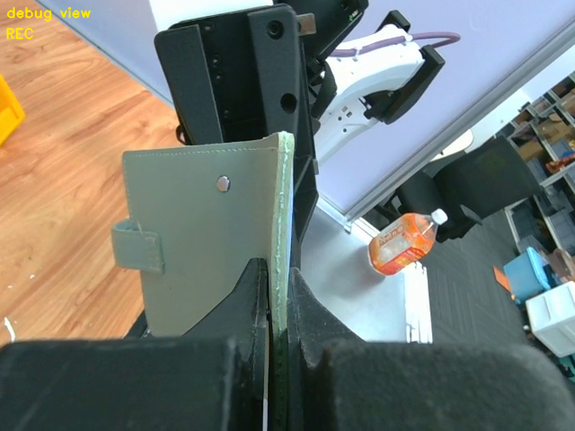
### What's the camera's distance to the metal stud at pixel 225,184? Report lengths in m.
0.153

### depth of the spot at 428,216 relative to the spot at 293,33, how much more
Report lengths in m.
0.701

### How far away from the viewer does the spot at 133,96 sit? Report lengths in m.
0.784

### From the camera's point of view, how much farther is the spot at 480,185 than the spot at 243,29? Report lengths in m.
2.272

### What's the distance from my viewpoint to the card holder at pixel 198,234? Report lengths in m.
0.165

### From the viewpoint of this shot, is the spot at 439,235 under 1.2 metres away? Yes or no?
No.

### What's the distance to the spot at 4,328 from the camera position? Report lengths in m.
0.424

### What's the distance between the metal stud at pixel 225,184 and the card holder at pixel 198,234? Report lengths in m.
0.027

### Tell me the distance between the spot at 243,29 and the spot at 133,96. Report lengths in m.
0.696

